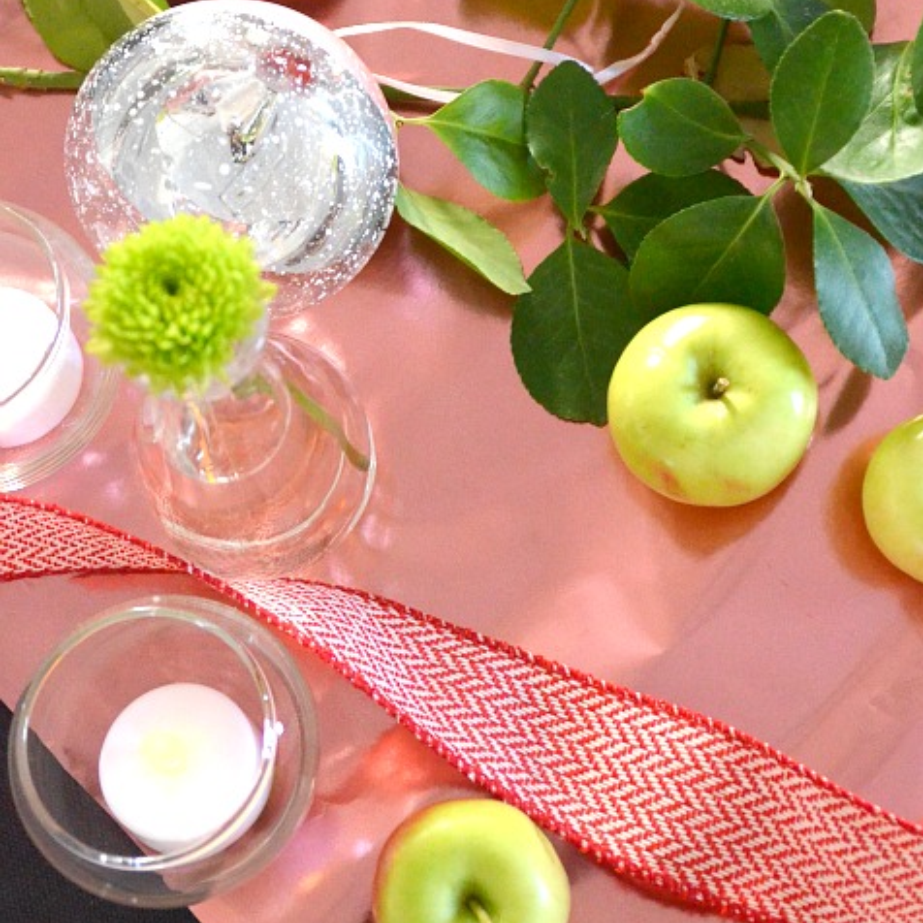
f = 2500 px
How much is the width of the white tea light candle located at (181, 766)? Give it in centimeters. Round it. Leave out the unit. 4
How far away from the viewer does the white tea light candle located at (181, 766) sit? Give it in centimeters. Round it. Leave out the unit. 61
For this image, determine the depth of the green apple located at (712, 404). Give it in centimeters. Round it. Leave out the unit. 62
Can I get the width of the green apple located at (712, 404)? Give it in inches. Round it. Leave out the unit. 2
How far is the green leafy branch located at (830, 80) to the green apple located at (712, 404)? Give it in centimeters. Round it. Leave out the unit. 9
